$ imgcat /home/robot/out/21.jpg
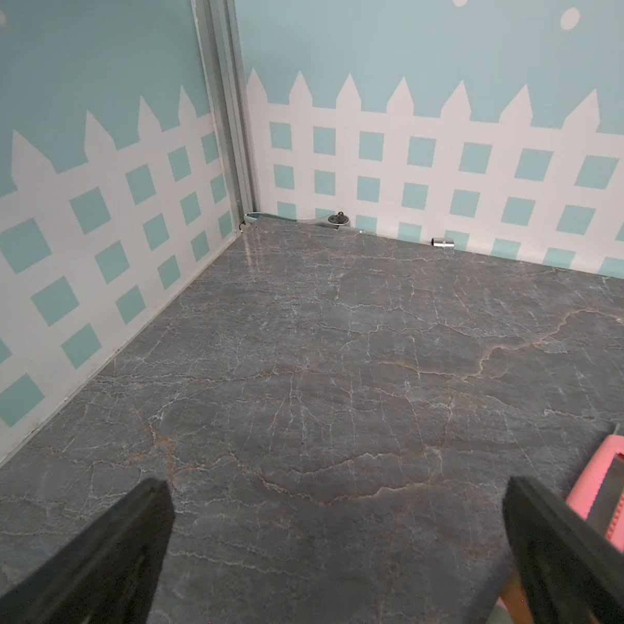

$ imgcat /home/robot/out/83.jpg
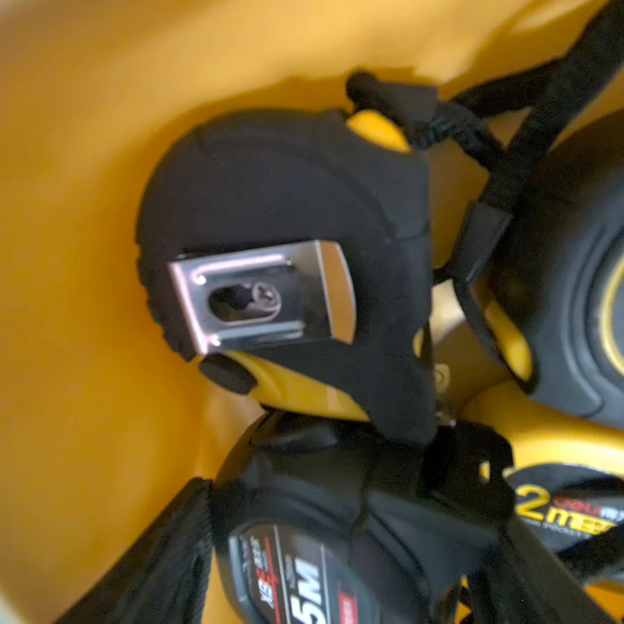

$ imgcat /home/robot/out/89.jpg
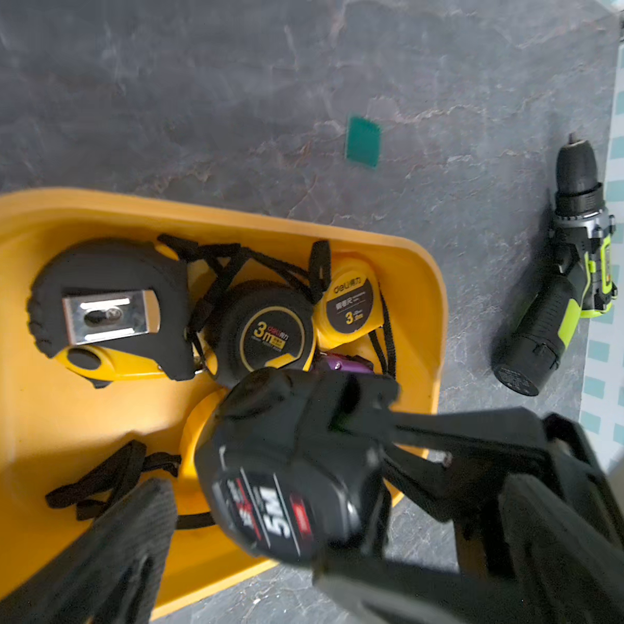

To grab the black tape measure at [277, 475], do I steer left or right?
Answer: left
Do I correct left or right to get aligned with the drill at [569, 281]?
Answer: right
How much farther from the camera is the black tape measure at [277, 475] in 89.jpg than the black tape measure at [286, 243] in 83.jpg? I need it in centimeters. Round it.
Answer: 5 cm
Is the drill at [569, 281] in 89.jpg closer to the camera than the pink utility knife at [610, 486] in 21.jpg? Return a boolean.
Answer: false
